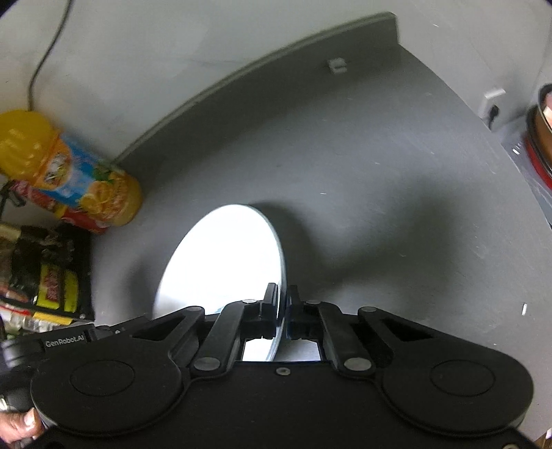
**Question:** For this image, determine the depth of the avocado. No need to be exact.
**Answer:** No avocado in this image

**Question:** What depth would a depth sensor at the camera report for the flat white round plate? No need to be exact.
**Answer:** 8 in

